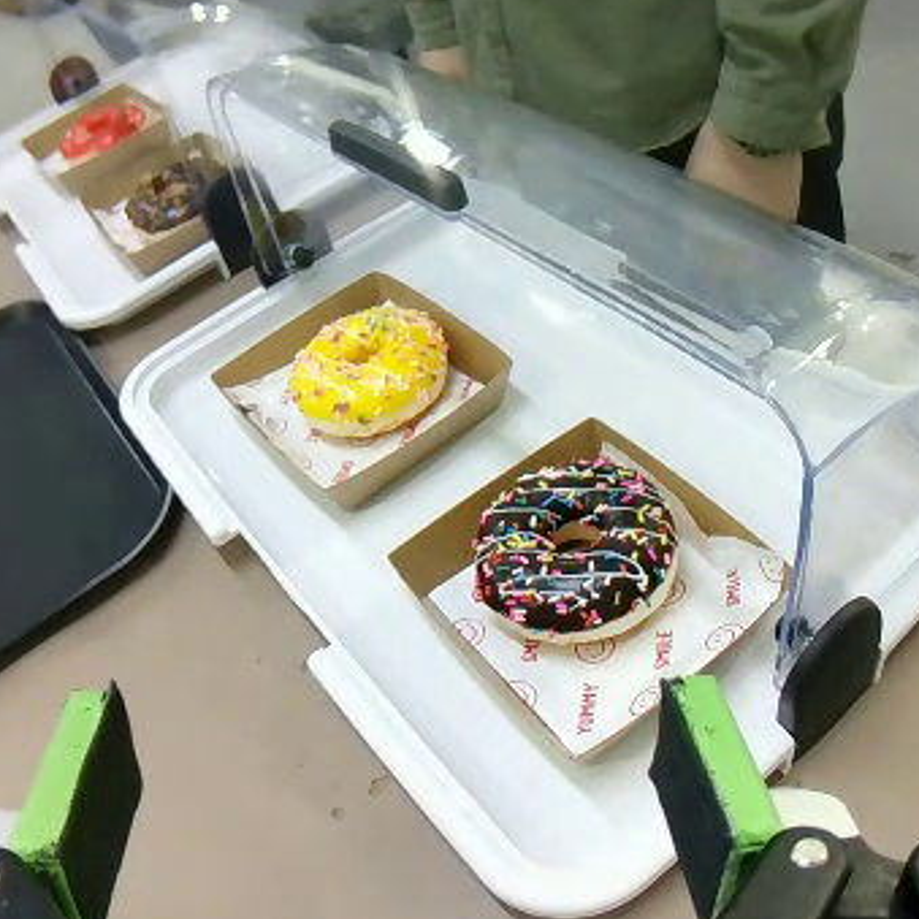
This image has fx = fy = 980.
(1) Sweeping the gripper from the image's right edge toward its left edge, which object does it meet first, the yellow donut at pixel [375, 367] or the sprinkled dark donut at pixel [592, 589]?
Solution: The sprinkled dark donut
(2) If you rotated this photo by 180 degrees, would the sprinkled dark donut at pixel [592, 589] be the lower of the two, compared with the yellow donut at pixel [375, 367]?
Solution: No
